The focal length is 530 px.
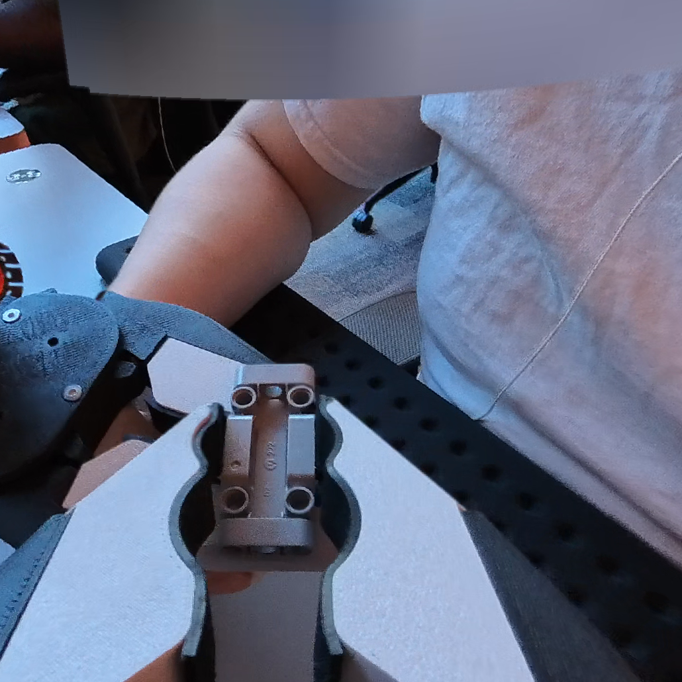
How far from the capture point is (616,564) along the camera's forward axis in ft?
0.775

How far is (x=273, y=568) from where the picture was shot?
0.126 meters

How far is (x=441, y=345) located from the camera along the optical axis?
1.128ft

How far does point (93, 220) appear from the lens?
0.515 meters

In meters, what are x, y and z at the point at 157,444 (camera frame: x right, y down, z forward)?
(-0.039, 0.022, 0.107)

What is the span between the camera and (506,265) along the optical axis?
29.6cm

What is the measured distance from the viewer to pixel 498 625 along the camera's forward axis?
7.0cm

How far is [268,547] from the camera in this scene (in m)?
0.121

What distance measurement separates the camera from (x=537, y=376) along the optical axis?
0.939 ft

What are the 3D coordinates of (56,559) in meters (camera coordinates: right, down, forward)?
(-0.045, 0.035, 0.074)

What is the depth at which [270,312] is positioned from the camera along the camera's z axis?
0.379 m
